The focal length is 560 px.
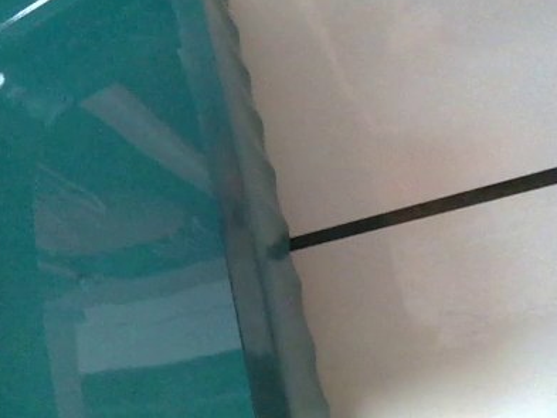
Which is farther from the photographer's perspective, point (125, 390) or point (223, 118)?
point (125, 390)

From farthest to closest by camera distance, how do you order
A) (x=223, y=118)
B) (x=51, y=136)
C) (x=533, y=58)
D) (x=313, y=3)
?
(x=51, y=136) > (x=313, y=3) > (x=533, y=58) > (x=223, y=118)

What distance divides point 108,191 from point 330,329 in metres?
0.09

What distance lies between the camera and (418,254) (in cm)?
14.1

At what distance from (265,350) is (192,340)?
0.08 meters

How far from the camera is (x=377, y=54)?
15.9 cm

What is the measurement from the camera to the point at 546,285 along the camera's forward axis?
129 millimetres

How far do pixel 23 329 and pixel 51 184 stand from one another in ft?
0.17

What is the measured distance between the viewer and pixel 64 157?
19.1 centimetres

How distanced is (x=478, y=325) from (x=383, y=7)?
89mm

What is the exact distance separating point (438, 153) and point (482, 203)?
1.7 cm

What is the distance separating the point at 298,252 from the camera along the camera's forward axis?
0.503ft

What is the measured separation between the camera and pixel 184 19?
0.10m

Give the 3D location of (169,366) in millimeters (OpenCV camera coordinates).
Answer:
(-32, 45, 157)

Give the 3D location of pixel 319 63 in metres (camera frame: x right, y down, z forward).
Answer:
(0.011, -0.041, 0.166)

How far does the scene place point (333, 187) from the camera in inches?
6.08

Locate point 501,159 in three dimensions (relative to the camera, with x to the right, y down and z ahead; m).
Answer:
(0.053, -0.012, 0.140)

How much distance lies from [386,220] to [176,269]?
0.06 meters

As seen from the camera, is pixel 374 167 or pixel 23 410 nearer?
pixel 374 167

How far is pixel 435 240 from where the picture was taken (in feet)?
0.46

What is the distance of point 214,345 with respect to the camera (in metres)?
0.15

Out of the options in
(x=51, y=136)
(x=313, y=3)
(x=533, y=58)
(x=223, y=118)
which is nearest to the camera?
(x=223, y=118)

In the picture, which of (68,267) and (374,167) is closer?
(374,167)
